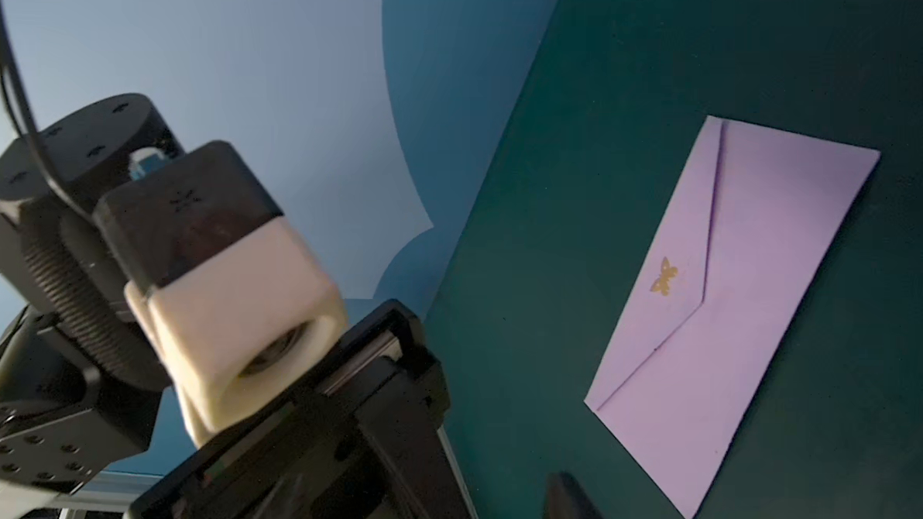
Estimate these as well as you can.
1. If the hand keeps moving straight where it points, how far until the fingertips are level with the lilac envelope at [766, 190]?
A: 0.164m B: 0.234m
B
2. Would the gripper have to move left or right to meet the lilac envelope?
A: right B: left
A
